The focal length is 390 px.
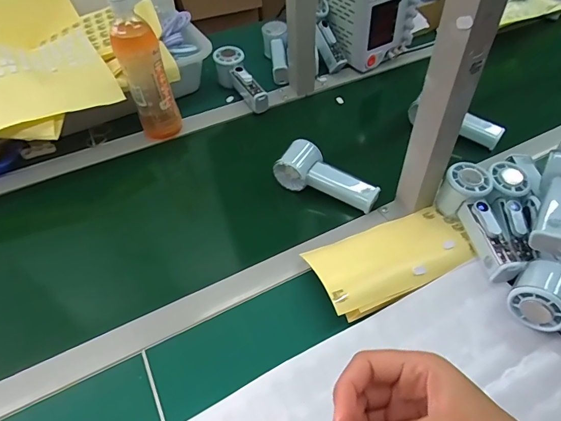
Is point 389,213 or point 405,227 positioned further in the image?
point 389,213

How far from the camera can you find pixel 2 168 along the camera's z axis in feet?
2.091

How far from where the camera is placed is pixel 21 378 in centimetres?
42.7

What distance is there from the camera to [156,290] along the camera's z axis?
136.8cm

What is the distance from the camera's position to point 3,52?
2.139 feet

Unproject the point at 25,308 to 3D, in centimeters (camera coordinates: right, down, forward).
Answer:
(-69.6, 26.7, 111.2)

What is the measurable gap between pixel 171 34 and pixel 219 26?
1.711 meters

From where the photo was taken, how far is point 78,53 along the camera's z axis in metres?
0.674

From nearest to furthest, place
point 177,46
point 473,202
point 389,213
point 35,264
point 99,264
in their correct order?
point 473,202, point 389,213, point 177,46, point 35,264, point 99,264

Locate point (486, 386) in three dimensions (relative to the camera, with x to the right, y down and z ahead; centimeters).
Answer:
(20.9, 17.9, 38.4)

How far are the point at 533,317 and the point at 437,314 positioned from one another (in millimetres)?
97

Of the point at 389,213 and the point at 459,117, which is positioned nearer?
the point at 459,117

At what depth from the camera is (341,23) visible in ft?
2.461

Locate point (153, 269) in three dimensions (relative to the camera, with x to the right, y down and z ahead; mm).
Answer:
(-421, 195, 1328)

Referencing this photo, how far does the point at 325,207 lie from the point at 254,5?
200.3 centimetres

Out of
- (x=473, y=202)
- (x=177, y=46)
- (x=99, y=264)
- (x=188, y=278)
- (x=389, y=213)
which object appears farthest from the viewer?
(x=188, y=278)

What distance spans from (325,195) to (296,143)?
88 millimetres

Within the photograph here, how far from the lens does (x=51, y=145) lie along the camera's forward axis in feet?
2.188

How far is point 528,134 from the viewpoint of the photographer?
1064 millimetres

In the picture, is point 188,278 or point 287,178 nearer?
point 287,178

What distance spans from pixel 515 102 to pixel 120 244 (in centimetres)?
122.1

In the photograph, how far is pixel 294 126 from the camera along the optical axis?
38.49 inches

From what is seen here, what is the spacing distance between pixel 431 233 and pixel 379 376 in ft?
0.970
